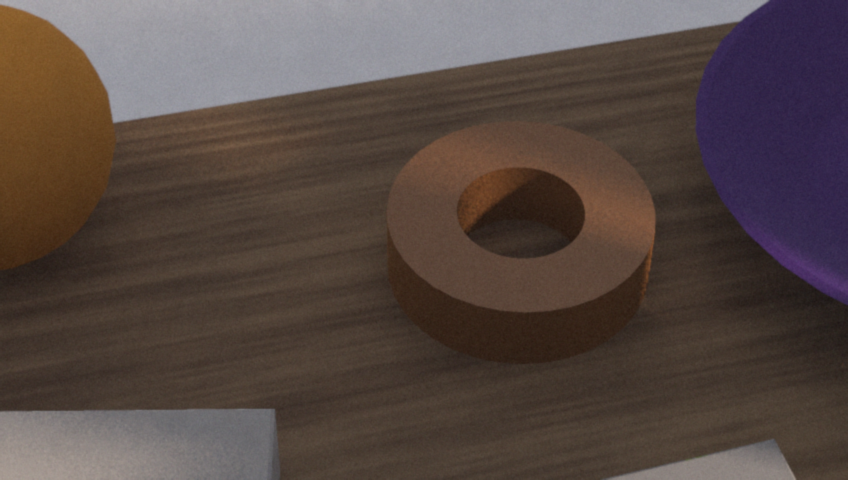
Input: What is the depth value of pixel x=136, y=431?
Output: 16 inches
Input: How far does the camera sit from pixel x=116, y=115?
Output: 62 inches
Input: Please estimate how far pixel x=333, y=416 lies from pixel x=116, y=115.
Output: 47 inches
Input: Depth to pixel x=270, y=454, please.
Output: 16 inches
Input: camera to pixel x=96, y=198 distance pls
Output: 18 inches
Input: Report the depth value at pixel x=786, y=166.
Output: 19 inches
